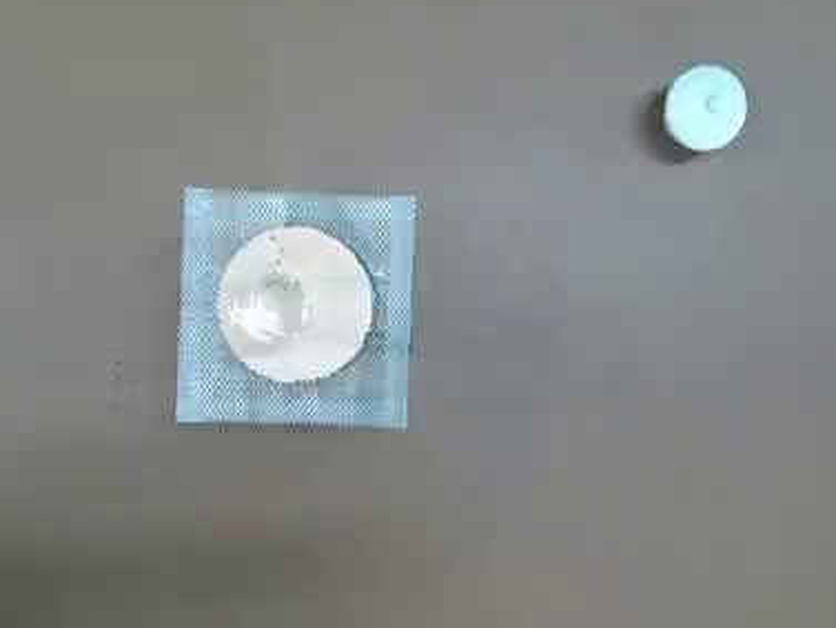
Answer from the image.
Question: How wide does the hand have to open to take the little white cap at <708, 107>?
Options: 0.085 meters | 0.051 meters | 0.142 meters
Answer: 0.051 meters

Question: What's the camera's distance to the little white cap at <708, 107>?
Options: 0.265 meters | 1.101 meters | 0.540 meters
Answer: 0.540 meters

